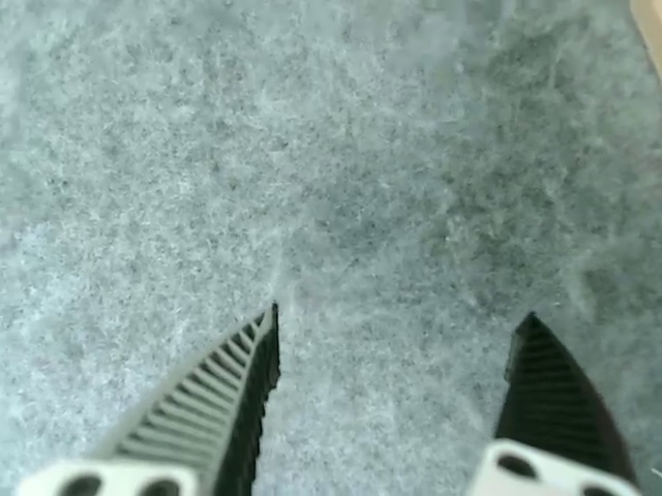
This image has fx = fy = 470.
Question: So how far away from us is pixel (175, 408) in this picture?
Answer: 3.5 inches

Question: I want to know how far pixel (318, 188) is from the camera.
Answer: 6.1 inches

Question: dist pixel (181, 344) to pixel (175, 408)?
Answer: 3.2 inches

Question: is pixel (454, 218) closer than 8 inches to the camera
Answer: Yes

